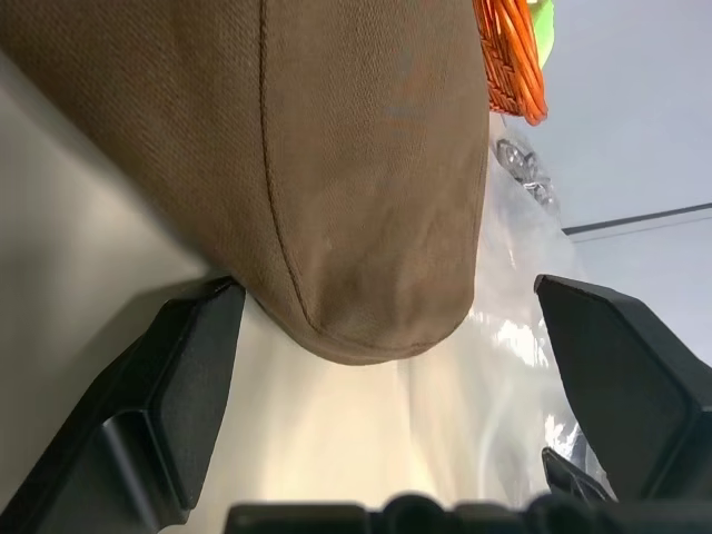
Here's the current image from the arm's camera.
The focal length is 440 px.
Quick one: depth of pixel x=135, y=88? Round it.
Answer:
Looks like 7 cm.
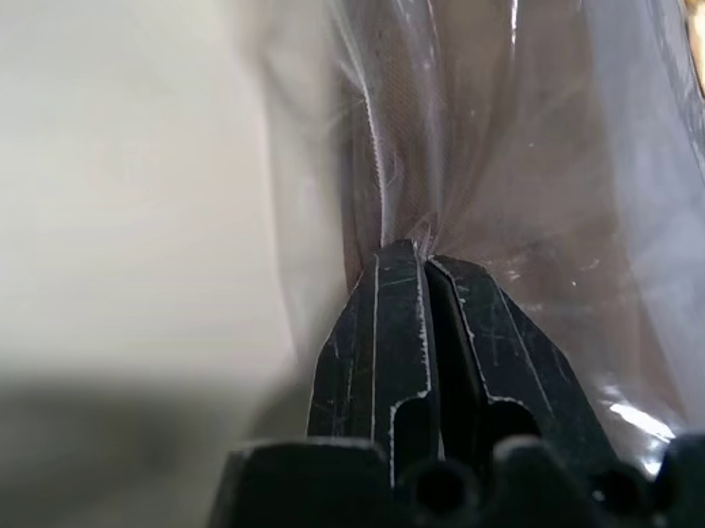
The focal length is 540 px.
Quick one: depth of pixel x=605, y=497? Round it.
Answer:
Looks like 6 cm.
